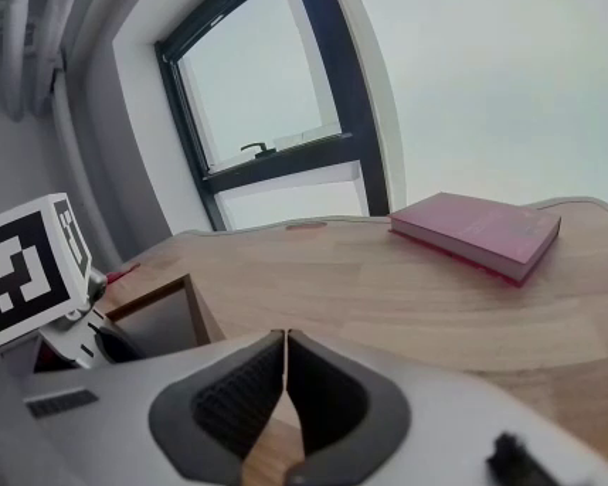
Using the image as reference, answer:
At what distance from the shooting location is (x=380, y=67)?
0.591m

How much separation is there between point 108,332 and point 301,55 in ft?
3.205

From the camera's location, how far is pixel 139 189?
93.5 cm

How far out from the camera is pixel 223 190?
1.097 metres

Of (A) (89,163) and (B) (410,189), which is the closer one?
(B) (410,189)

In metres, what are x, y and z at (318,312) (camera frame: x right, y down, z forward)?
(0.018, 0.084, 0.254)

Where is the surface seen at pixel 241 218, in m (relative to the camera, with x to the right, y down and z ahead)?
(-0.358, -0.137, 1.189)

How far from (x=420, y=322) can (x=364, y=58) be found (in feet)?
2.624

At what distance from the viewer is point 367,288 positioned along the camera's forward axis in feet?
0.886

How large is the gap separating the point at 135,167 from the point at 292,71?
0.897 m

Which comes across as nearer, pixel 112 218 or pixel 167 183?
pixel 167 183

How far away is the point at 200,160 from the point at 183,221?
13.91 inches

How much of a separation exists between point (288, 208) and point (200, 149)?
23.97 inches

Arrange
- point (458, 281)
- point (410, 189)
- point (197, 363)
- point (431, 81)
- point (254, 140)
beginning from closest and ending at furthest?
point (197, 363) < point (458, 281) < point (431, 81) < point (410, 189) < point (254, 140)

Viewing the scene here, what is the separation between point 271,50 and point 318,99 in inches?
12.07

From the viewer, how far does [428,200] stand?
0.393 meters

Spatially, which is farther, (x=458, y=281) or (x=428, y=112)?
(x=428, y=112)

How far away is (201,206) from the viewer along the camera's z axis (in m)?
1.128

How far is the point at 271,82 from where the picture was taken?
2.491 feet

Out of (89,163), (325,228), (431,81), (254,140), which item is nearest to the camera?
(325,228)

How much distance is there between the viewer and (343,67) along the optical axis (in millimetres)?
562

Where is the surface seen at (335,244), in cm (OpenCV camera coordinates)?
(5.9, 0.3, 40.6)

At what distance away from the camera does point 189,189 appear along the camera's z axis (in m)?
1.051
